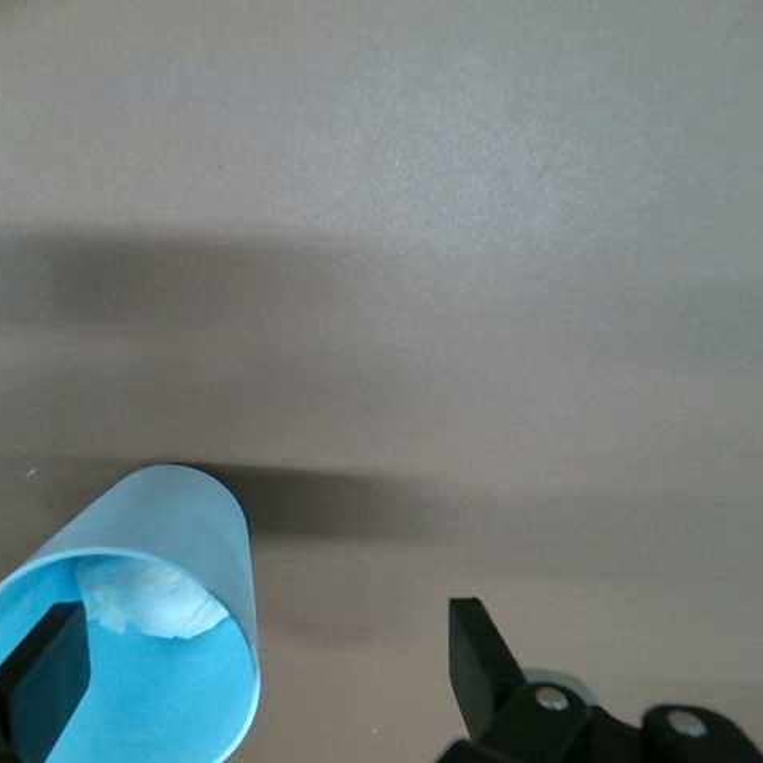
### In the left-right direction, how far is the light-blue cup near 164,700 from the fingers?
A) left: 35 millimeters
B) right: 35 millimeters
A)

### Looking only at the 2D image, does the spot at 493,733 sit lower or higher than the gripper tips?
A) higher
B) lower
B)

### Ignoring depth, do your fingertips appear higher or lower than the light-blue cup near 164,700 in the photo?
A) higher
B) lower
A)

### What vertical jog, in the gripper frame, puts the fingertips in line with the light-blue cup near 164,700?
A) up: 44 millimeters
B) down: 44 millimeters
B)

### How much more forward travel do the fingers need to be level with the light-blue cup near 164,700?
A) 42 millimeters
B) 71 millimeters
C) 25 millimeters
C)

